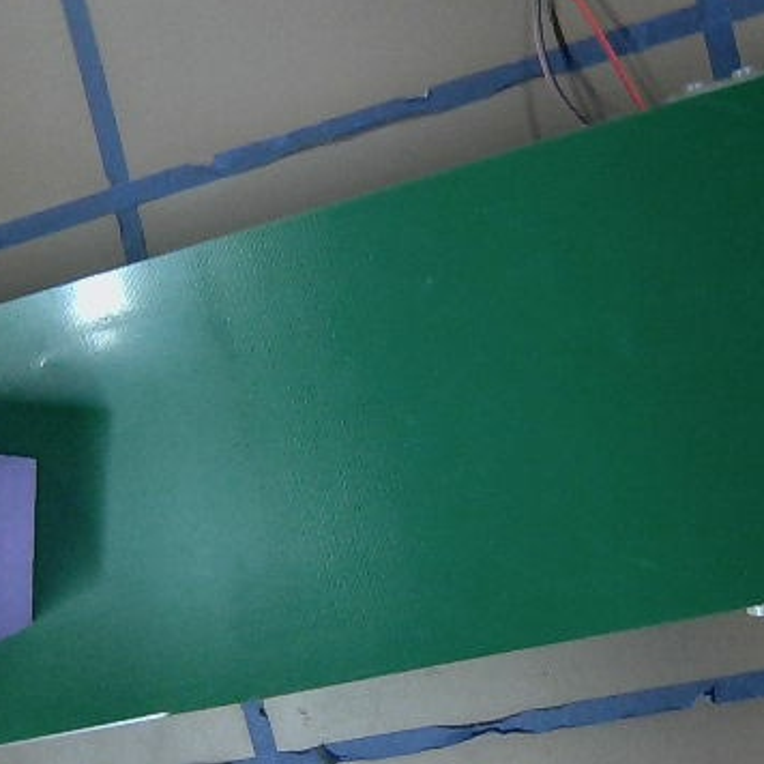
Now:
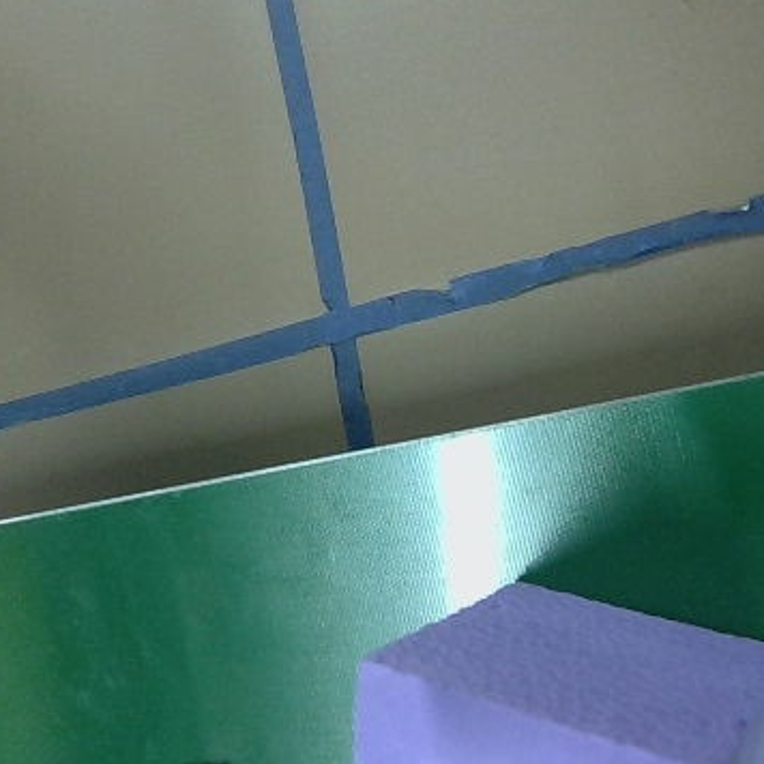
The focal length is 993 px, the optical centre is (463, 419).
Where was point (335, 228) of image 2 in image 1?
[114, 119]
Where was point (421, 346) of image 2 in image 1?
[193, 208]
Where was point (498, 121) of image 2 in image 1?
[245, 34]
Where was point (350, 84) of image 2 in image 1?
[121, 5]
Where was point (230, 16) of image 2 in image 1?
out of view
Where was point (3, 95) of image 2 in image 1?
out of view
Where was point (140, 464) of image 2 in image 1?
out of view
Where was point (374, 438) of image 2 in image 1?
hidden
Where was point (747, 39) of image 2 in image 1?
out of view
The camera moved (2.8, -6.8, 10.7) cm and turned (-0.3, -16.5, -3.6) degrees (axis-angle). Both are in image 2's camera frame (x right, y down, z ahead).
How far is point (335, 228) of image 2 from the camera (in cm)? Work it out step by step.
In image 1: (114, 119)
Lens distortion: small
Without the rotation = (114, 119) rotated by (0.3, 16.5, 3.6) degrees = (431, 118)
Shift in y = 118 - 228 = -110 px
Pixels from centre = 118 - 419 = -301 px
Depth = (focal length × move down - pixels from centre × move ahead) / shift = (993 × (-6.8) - (-301) × 10.7) / (-110) = (-6752.4 - (-3220.7)) / (-110) = -3531.7 / (-110) = 32.1 cm
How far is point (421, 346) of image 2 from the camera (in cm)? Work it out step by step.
In image 1: (193, 208)
Lens distortion: small
Without the rotation = (193, 208) rotated by (0.3, 16.5, 3.6) degrees = (498, 202)
Shift in y = 202 - 346 = -144 px
Pixels from centre = 202 - 419 = -217 px
Depth = (focal length × move down - pixels from centre × move ahead) / shift = (993 × (-6.8) - (-217) × 10.7) / (-144) = (-6752.4 - (-2321.9)) / (-144) = -4430.5 / (-144) = 30.8 cm
